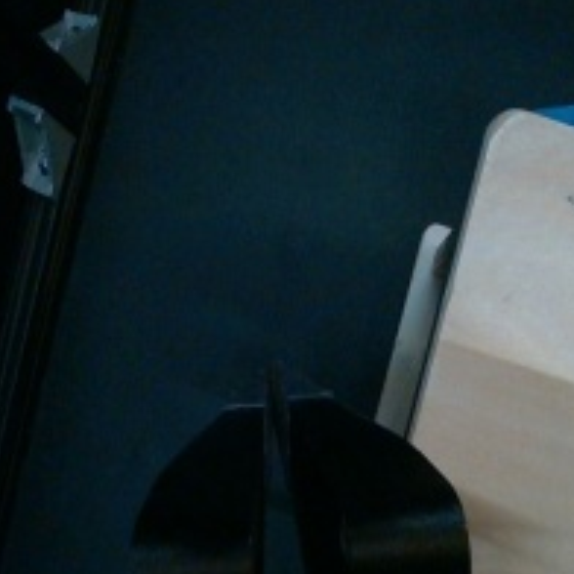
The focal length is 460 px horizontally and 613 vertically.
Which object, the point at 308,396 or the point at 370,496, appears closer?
the point at 370,496

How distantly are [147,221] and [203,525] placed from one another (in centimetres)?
16.8

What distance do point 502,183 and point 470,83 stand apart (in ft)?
0.353

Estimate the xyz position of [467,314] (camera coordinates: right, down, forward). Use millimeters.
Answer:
(45, 5, 116)

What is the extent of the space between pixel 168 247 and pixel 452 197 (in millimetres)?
132

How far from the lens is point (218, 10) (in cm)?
22.2

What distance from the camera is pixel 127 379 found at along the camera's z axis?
0.219 meters

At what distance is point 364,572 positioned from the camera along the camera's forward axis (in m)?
0.070

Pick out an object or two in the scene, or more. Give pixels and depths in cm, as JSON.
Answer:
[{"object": "box", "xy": [549, 320], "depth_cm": 11.5}]

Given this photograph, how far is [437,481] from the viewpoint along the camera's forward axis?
3.04 inches

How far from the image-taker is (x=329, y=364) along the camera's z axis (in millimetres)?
210

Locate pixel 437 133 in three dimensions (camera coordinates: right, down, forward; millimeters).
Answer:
(67, -51, 210)

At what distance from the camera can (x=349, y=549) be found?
0.071m

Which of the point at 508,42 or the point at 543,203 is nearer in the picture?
the point at 543,203

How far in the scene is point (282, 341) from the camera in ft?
0.698

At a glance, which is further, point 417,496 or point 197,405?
point 197,405

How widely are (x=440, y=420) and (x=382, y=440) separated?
3.1 centimetres

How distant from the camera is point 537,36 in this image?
0.680 feet
